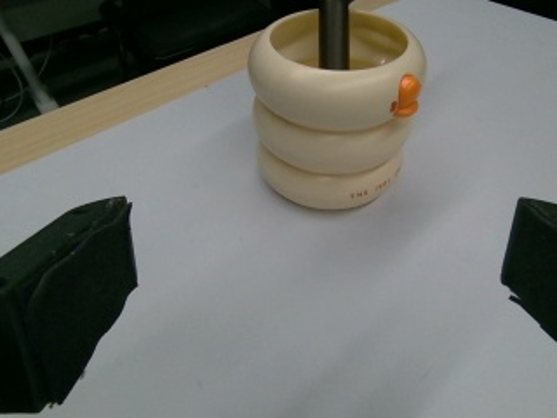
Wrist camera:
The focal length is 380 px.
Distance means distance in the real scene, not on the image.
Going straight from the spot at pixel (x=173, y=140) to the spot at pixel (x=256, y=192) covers 9 centimeters.
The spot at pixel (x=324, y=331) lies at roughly 20 centimeters from the camera.
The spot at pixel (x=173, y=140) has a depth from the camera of 31 centimeters.
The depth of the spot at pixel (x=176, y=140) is 31 centimeters.
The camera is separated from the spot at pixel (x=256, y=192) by 27 centimeters.
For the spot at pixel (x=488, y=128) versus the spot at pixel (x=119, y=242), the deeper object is the spot at pixel (x=488, y=128).
